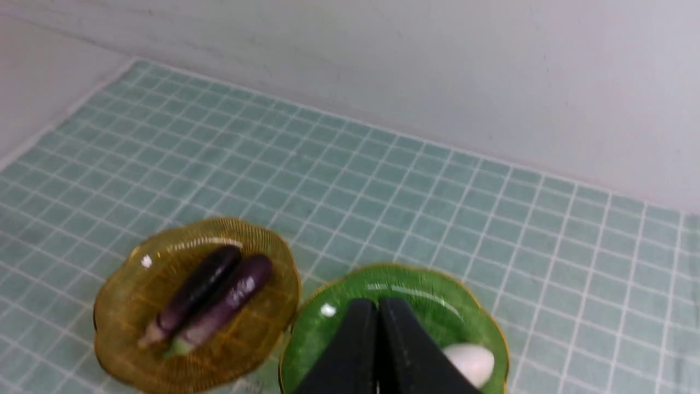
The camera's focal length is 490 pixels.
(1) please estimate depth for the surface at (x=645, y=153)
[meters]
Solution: 0.665 m.
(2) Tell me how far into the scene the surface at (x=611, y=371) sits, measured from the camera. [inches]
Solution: 22.1 in.
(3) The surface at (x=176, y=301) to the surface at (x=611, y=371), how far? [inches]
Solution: 20.3 in.
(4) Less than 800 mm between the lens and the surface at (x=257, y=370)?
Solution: Yes.
